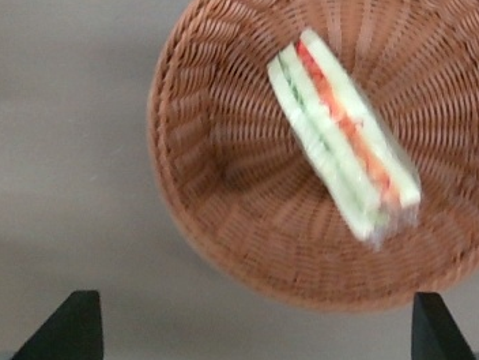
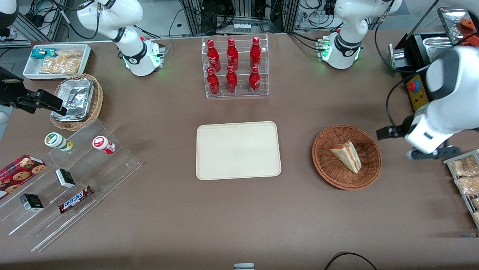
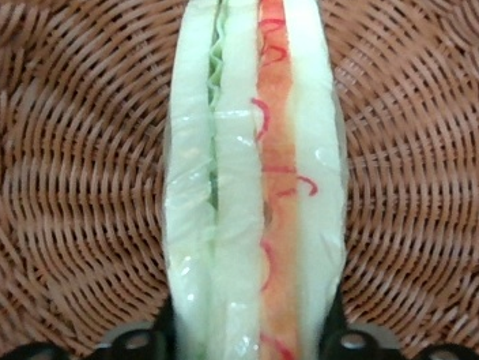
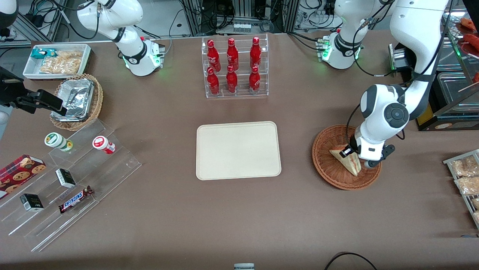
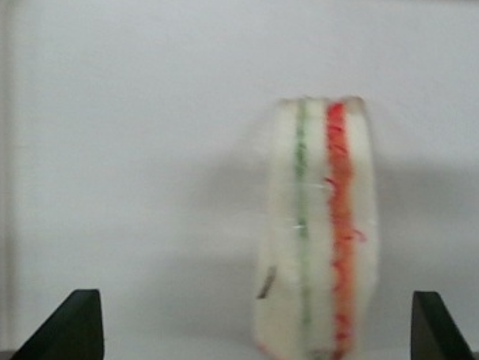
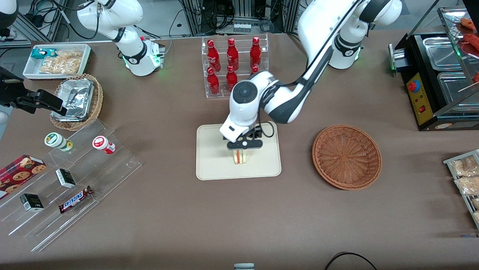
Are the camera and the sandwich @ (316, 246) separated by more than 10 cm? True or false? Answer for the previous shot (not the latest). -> true
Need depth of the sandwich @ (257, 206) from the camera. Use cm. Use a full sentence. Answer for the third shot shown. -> Measured from the camera, the sandwich @ (257, 206) is 13.8 cm away.
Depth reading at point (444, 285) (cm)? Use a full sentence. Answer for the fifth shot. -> Measured from the camera, point (444, 285) is 31.0 cm away.
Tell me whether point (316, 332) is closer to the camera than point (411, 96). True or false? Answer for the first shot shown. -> false
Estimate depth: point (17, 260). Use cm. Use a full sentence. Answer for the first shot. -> The distance between the camera and point (17, 260) comes out to 51.9 cm.
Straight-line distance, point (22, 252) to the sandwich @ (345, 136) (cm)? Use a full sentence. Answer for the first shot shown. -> The real-world distance between point (22, 252) and the sandwich @ (345, 136) is approximately 33.2 cm.
